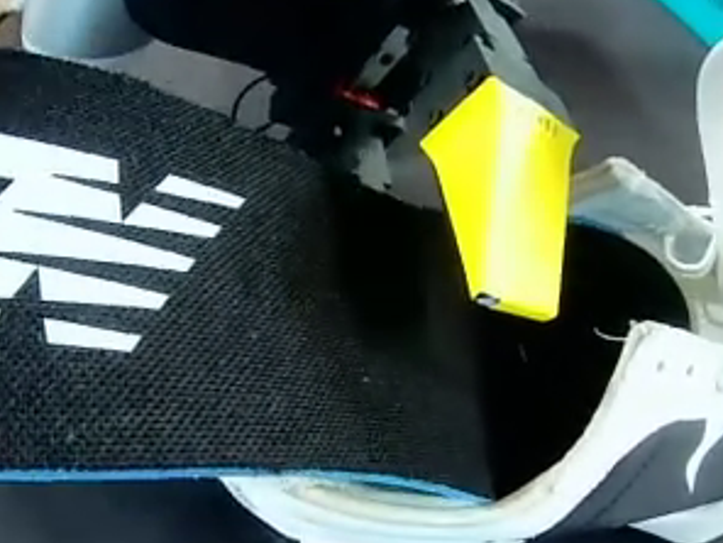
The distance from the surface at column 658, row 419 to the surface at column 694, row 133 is 29.7 cm.
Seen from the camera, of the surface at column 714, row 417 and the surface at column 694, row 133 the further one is the surface at column 694, row 133.
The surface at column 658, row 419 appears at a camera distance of 10.8 cm.
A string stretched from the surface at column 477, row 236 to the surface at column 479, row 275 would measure 0.7 cm.
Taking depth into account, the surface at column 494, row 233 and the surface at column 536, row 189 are 1.2 cm apart.
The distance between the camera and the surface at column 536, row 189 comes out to 8.4 cm.
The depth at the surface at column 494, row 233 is 8.2 cm.
